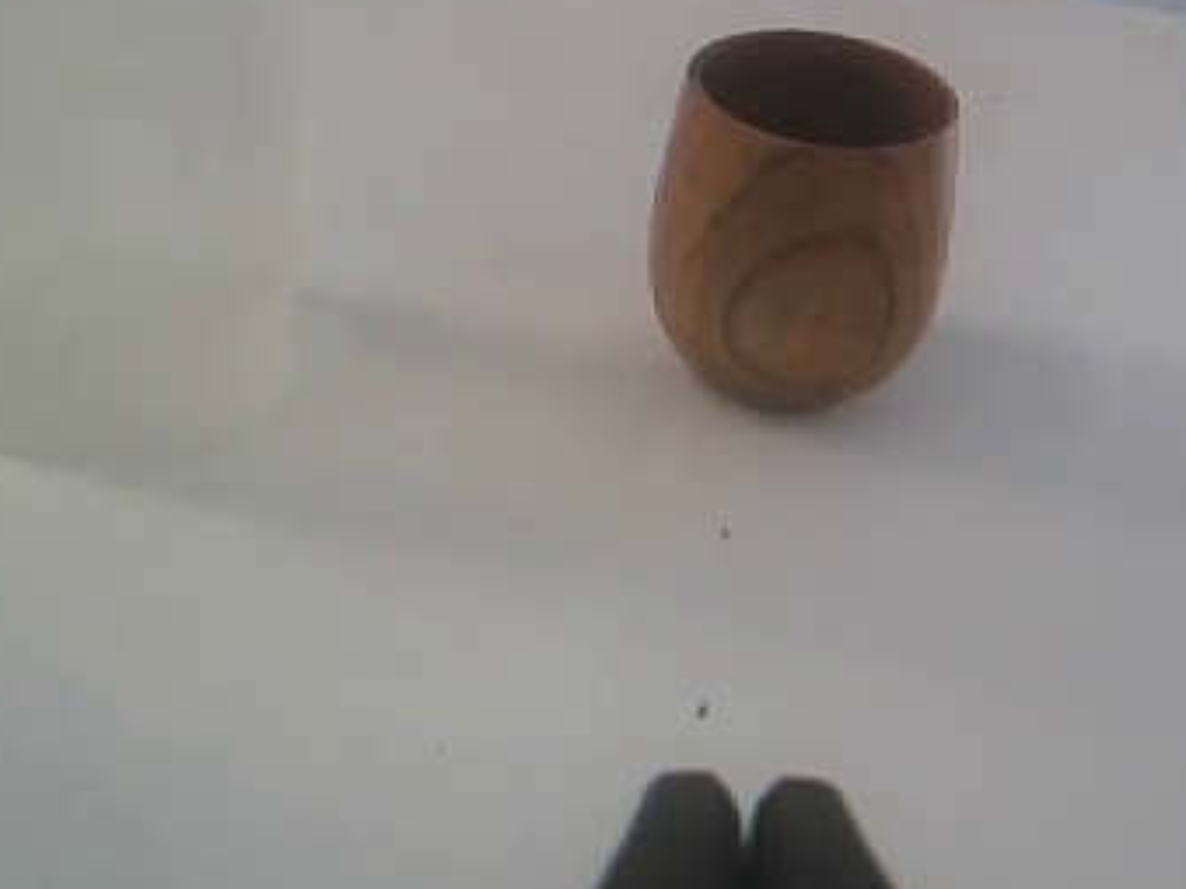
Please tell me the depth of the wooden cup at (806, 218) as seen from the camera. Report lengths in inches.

15.3 in

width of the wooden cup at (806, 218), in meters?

0.071 m

